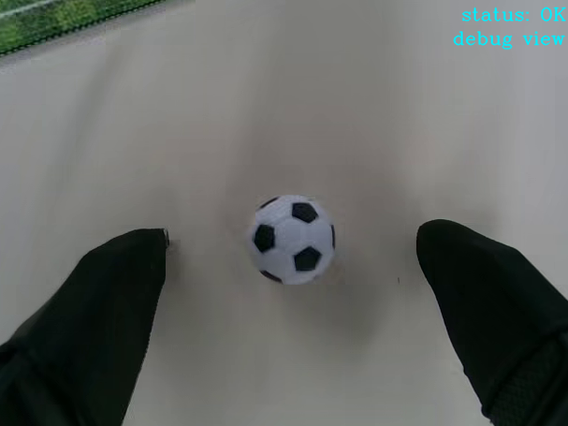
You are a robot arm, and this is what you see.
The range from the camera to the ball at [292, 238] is 9 cm.
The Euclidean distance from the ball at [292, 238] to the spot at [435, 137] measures 6 cm.
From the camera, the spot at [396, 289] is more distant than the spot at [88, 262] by 3 cm.
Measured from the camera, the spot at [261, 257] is 10 cm away.
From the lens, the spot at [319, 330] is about 10 cm away.
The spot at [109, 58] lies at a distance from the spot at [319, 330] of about 10 cm.
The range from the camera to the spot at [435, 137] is 11 cm.
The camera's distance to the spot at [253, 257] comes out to 10 cm.
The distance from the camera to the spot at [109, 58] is 12 cm.
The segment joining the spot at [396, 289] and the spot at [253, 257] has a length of 4 cm.
